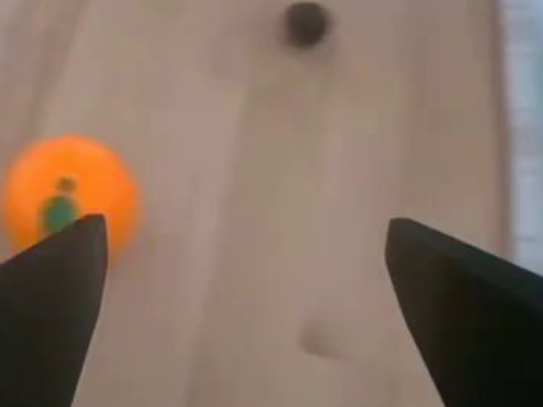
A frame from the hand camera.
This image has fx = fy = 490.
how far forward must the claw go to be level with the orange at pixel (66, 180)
7 centimetres
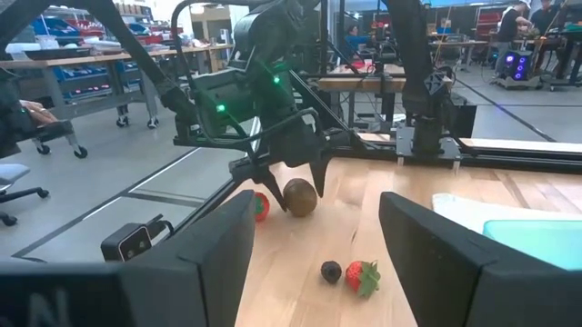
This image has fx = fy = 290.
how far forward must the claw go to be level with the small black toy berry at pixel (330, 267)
17 centimetres
